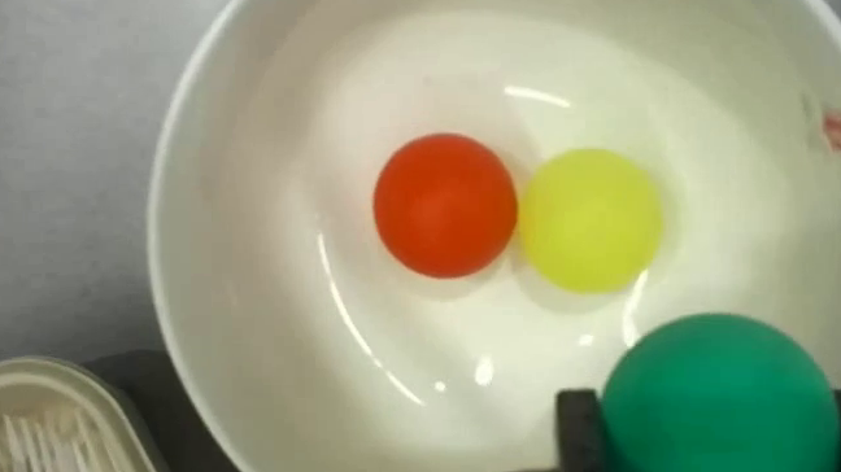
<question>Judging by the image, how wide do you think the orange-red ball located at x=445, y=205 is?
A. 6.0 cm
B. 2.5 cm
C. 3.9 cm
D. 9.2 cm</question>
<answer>C. 3.9 cm</answer>
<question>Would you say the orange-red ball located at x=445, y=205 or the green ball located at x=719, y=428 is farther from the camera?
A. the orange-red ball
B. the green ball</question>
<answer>A. the orange-red ball</answer>
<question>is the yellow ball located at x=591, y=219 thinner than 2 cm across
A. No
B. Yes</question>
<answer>A. No</answer>
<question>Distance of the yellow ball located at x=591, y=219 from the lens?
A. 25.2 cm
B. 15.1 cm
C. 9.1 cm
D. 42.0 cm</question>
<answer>A. 25.2 cm</answer>
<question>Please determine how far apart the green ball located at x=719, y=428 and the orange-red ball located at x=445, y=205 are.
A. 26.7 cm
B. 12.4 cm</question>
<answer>B. 12.4 cm</answer>
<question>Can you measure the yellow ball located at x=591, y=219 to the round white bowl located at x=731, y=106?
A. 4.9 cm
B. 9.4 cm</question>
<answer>A. 4.9 cm</answer>
